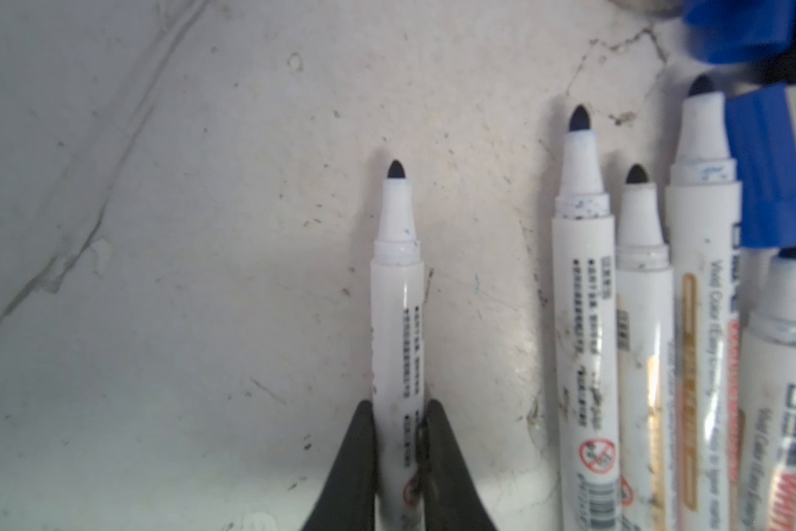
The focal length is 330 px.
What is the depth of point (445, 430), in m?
0.077
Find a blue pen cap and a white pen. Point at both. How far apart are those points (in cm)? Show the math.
Blue pen cap: at (777, 223), depth ≈ 7.5 cm
White pen: at (583, 221), depth ≈ 7.6 cm
Gap in the image plane ≈ 4.4 cm
Depth gap = 7.6 - 7.5 = 0.1 cm
Straight-line distance = sqrt(gap in the image plane^2 + depth gap^2) = sqrt(4.4^2 + 0.1^2) = 4.4 cm
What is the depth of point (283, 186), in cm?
9.0
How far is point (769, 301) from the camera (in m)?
0.081
